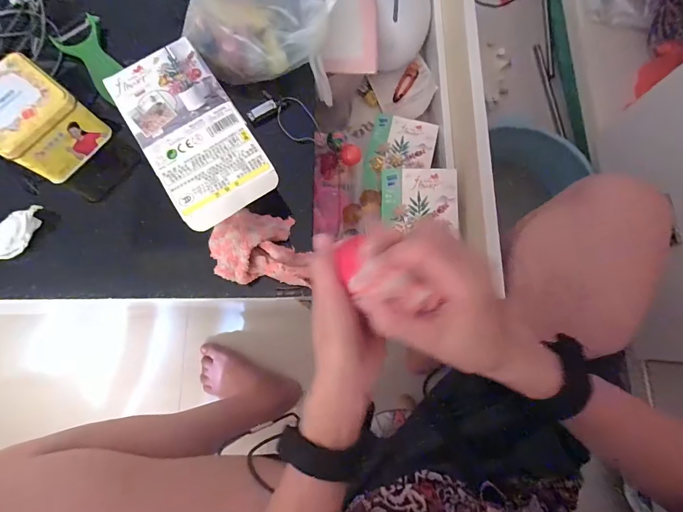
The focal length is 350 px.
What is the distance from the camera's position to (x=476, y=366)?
0.244 m

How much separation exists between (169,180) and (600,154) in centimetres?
70.8

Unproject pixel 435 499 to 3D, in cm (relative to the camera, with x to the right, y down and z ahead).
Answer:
(9.1, 23.8, 33.9)

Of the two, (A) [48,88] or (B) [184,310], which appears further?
(B) [184,310]

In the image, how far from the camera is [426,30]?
1.851 feet

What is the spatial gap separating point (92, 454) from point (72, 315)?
1.903ft

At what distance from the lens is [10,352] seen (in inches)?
30.47

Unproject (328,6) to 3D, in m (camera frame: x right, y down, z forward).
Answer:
(-0.015, -0.288, 0.401)

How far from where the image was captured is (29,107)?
347 mm

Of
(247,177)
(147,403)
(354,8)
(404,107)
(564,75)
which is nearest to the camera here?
(247,177)

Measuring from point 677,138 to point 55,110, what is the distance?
0.779 m

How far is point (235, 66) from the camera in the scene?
0.415 metres

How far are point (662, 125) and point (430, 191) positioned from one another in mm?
378

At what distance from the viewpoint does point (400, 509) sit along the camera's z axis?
340 millimetres

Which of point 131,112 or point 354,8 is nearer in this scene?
point 131,112

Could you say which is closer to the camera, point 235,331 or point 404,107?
point 404,107

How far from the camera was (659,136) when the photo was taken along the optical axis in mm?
518

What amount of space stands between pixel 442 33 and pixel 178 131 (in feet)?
1.426

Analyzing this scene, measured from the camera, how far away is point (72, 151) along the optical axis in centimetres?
38.8

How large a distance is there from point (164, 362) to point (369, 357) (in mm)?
585

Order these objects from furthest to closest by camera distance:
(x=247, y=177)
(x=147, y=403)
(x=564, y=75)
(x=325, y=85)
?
(x=564, y=75) > (x=147, y=403) > (x=325, y=85) > (x=247, y=177)

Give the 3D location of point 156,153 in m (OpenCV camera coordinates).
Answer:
(-0.184, -0.102, 0.346)

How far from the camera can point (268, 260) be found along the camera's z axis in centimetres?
36.7
